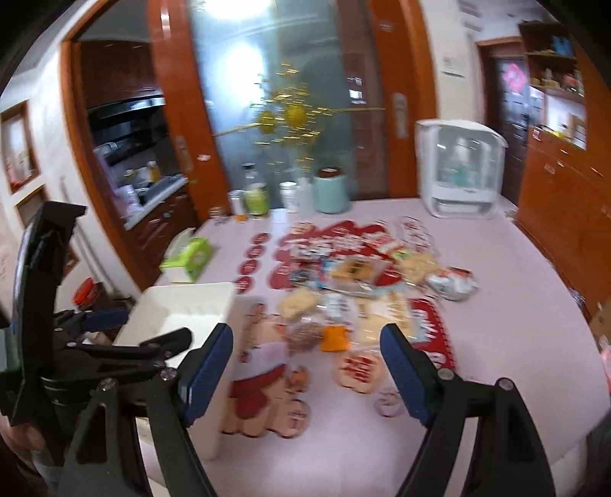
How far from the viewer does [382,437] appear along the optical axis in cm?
23.7

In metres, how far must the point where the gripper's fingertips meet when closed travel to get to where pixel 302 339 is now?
0.249

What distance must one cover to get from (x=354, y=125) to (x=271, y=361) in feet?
2.385

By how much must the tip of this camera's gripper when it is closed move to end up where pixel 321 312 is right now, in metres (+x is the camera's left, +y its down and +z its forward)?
(-0.026, 0.051, 0.283)

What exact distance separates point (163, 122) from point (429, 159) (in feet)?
8.219

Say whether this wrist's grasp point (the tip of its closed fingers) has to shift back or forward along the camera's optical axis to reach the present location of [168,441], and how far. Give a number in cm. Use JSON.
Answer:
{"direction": "back", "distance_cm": 8.7}

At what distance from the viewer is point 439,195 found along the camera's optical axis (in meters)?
0.570

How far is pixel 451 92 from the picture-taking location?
1.637 ft

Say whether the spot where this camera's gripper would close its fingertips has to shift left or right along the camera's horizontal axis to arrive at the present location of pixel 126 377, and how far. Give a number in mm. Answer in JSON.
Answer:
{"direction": "left", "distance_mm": 91}

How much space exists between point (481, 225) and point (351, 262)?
474 millimetres

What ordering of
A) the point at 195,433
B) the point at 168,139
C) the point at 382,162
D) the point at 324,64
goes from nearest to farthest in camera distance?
the point at 195,433 < the point at 324,64 < the point at 382,162 < the point at 168,139

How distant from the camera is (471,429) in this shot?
0.201m

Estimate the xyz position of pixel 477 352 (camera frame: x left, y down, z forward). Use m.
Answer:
(-0.289, 0.151, 0.294)

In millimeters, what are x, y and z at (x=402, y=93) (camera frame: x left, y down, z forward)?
(-308, -540, 554)

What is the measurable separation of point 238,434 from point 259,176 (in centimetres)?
72.4

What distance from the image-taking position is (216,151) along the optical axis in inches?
28.80

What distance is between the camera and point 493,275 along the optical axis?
16.18 inches

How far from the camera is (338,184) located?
0.678 metres

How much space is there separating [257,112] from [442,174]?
619mm

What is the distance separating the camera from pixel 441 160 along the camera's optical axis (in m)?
0.526

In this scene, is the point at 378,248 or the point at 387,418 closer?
the point at 387,418

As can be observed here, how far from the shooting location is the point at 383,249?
53.6 centimetres

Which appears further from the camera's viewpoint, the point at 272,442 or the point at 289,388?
the point at 289,388

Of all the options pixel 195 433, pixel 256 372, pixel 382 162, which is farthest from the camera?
pixel 382 162

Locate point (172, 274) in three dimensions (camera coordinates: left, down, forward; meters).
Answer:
(0.363, 0.031, 0.561)

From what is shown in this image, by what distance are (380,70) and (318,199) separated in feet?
1.617

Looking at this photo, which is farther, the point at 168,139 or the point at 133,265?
the point at 168,139
